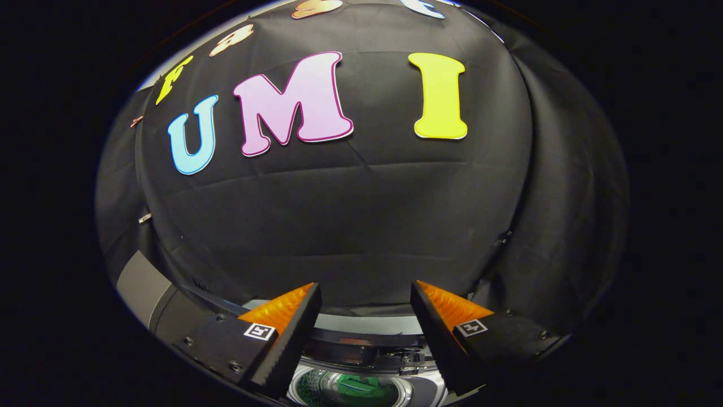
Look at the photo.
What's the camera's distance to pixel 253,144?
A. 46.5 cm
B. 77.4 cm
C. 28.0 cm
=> A
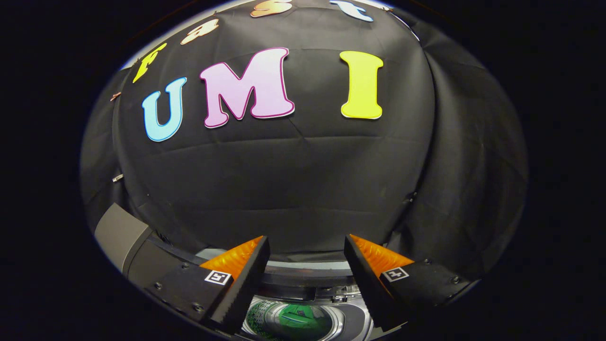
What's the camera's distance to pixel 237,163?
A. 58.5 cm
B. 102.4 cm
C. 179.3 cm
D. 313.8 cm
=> A
